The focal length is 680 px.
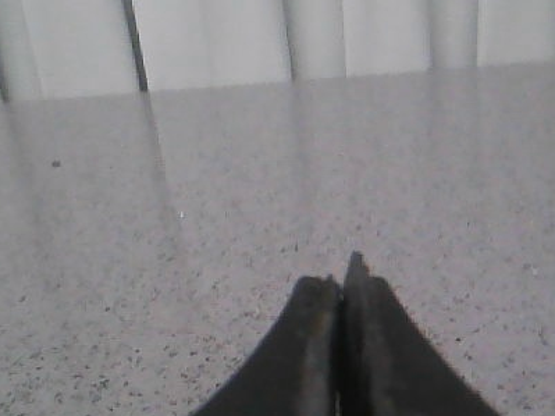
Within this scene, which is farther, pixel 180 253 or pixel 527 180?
pixel 527 180

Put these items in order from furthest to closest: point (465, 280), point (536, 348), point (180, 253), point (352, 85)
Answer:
point (352, 85)
point (180, 253)
point (465, 280)
point (536, 348)

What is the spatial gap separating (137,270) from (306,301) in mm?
264

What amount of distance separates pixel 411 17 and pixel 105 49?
0.313m

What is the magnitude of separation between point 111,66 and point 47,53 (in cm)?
6.4

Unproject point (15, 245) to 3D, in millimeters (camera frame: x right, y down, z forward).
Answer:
(-148, 21, 411)

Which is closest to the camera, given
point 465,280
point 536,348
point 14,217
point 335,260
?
point 536,348

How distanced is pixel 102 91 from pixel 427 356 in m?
0.689

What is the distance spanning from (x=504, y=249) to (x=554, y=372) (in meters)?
0.094

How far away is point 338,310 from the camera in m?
0.112

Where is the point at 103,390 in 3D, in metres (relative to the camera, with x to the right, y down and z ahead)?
(-0.066, 0.069, 0.274)

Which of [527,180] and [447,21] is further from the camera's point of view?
[447,21]

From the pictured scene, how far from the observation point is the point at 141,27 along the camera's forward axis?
0.698 m

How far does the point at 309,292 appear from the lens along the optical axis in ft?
0.370

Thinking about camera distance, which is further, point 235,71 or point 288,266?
point 235,71

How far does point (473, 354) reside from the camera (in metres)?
0.260

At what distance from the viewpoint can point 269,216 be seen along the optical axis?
1.320 feet

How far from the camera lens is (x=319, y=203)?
410 millimetres

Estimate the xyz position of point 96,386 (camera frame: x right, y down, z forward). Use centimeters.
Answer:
(-6.9, 6.8, 27.7)

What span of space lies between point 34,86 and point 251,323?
0.537 m

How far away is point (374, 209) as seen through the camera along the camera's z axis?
39.1 cm

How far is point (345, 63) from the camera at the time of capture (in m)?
0.700

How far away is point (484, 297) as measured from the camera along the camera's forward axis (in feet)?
0.963
